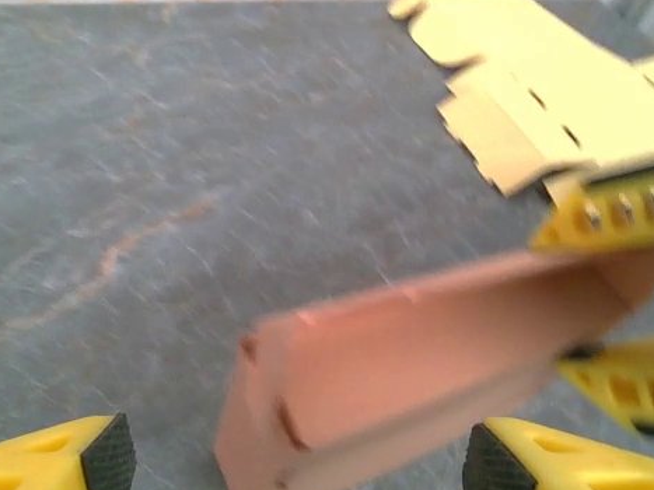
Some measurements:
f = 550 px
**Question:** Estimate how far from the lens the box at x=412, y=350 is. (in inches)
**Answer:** 6.8

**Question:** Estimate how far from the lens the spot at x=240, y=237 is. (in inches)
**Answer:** 12.9

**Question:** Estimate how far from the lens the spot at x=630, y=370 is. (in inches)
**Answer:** 7.8

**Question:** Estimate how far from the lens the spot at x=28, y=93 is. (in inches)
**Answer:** 14.4

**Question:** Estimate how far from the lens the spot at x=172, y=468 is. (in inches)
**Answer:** 9.3

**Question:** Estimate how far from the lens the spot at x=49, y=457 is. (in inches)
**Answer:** 2.8

